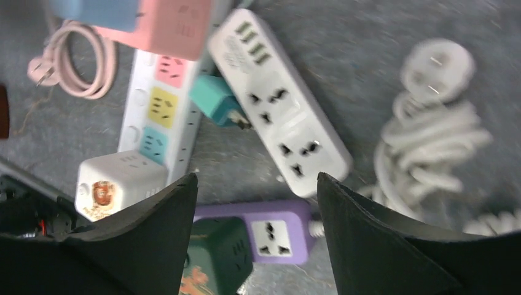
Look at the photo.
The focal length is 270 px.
Going to the white socket cube at column 120, row 177 after the white power strip at column 286, row 116, would the gripper head right or left?
Answer:
Left
In the camera image, the small teal plug at column 212, row 98 is absent from which side of the white socket cube at column 120, row 177: left or right?
Answer:
Left
